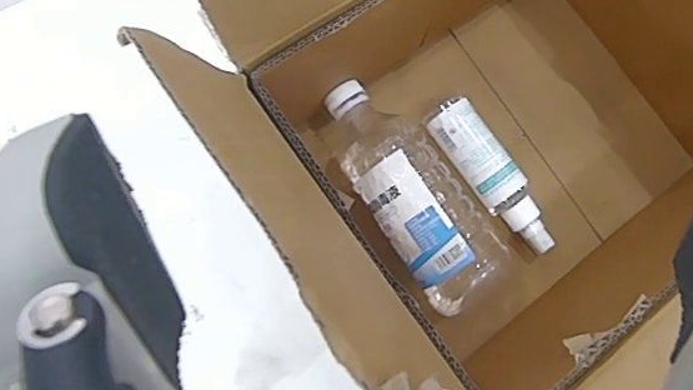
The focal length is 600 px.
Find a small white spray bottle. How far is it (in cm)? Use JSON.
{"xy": [485, 173], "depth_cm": 45.8}
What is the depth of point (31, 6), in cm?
45.4
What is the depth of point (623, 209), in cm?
50.3
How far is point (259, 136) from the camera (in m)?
0.265
